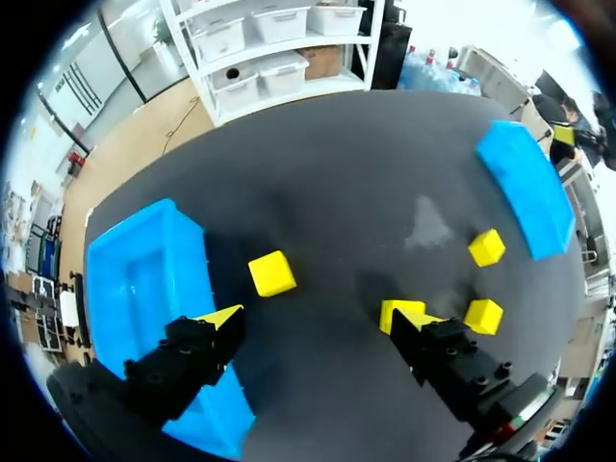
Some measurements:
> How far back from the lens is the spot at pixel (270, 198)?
I'd say 217 mm.
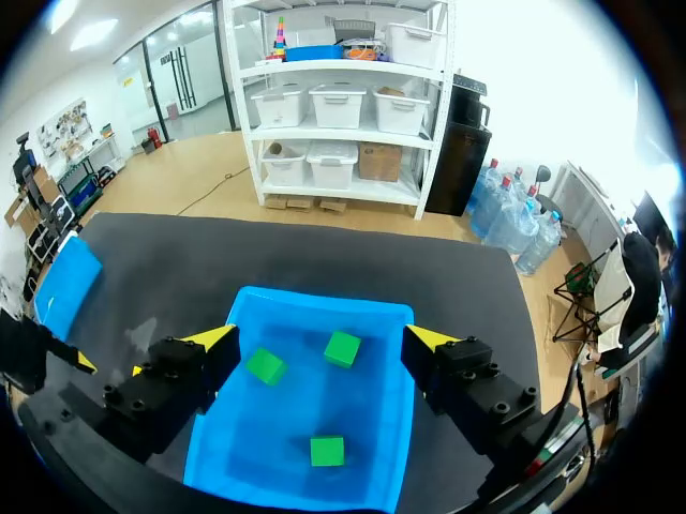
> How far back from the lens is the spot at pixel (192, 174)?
I'd say 2043 mm.
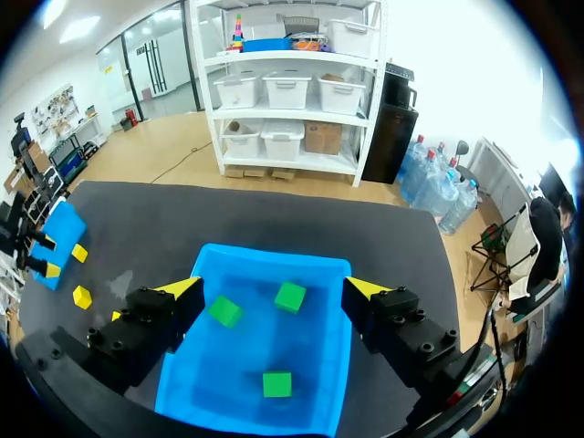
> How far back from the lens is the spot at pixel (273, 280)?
I'd say 244 mm.
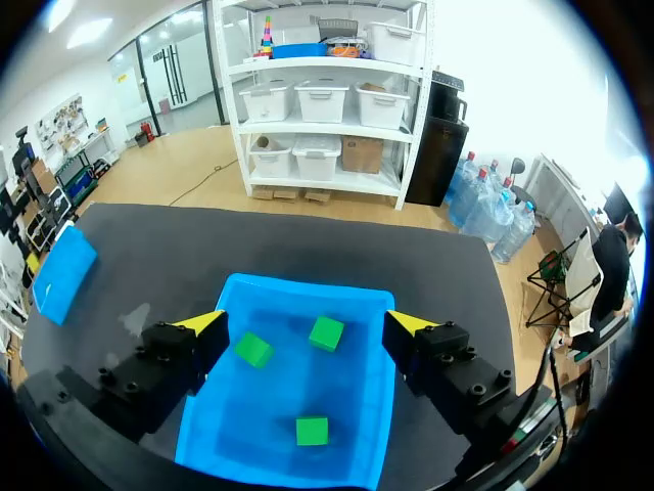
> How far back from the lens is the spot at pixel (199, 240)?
I'd say 343 mm.
